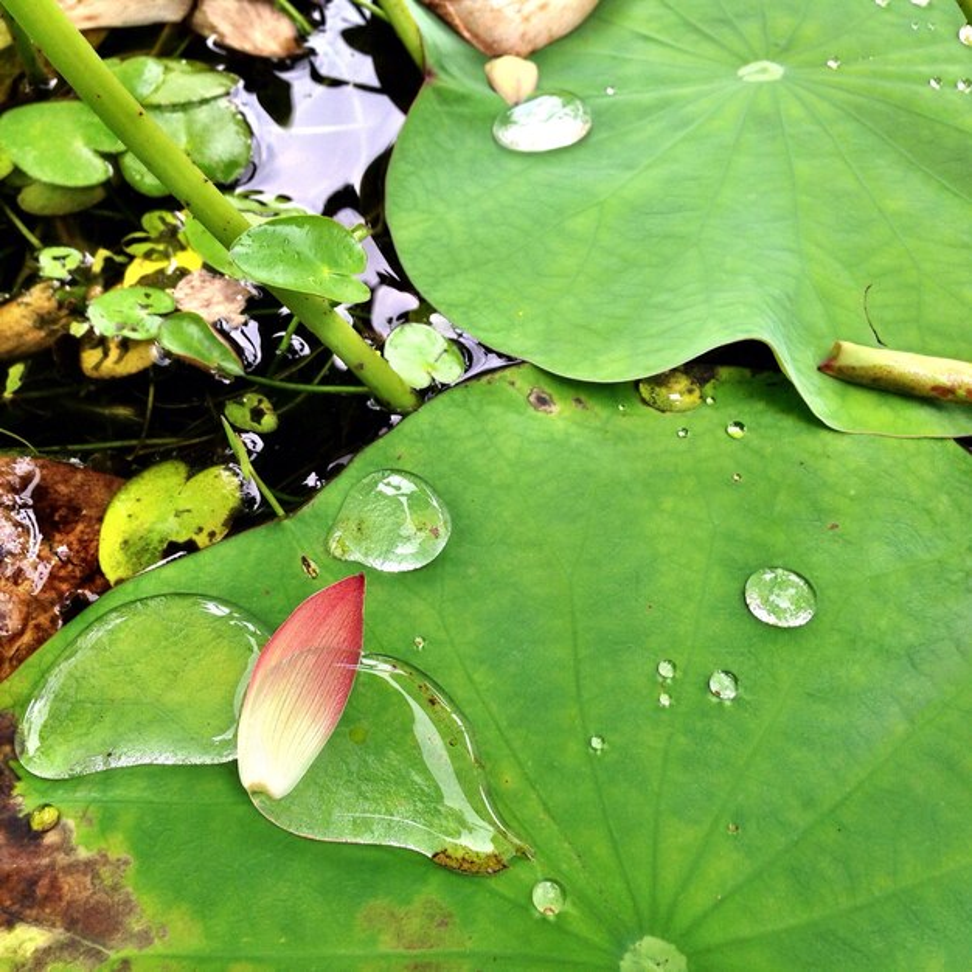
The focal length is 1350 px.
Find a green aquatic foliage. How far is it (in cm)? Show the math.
Pixel: (165, 516)
Opposite edges: (98, 551), (238, 477)
Apparent size = sqrt((238 - 98)^2 + (551 - 477)^2) = 158 px
Physical size ≈ 4.8 cm
Distance = focal length * physical size / apparent size = 1350 * 4.8 / 158 = 41.0 cm
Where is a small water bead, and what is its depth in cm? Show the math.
Pixel: (390, 524)
Opposite edges: (328, 534), (447, 513)
Apparent size = sqrt((447 - 328)^2 + (534 - 513)^2) = 121 px
Physical size ≈ 3.3 cm
Distance = focal length * physical size / apparent size = 1350 * 3.3 / 121 = 36.8 cm
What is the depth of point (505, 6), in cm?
44.4
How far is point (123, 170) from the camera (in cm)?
47.0
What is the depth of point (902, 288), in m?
0.399
